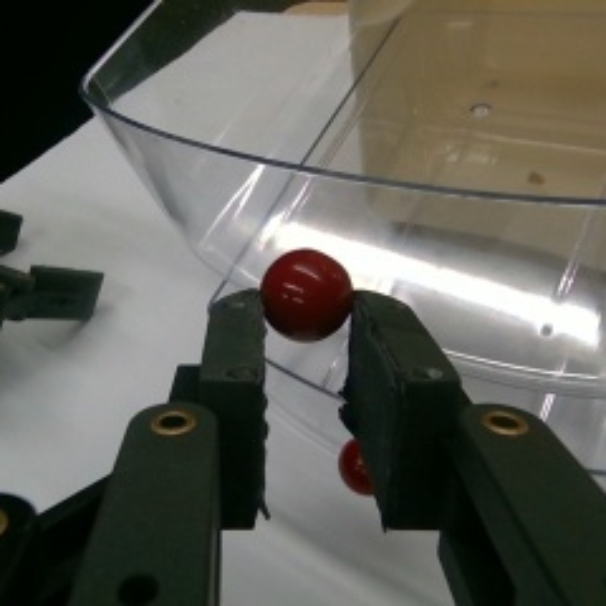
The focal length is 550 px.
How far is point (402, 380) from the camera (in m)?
0.07
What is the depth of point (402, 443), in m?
0.08
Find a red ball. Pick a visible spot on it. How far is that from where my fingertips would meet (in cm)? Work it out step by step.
Where the fingertips would meet: pixel (305, 334), depth: about 11.2 cm
Red ball: pixel (304, 289), depth: about 10.9 cm
Ahead = object depth - fingertip depth = 10.9 - 11.2 = -0.3 cm
Right of the fingertips: about 0.0 cm
Down from the fingertips: about -0.9 cm
Straight-line distance = sqrt(ahead^2 + right^2 + down^2) = sqrt((-0.3)^2 + 0.0^2 + (-0.9)^2) = 0.9 cm
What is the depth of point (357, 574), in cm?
17.0
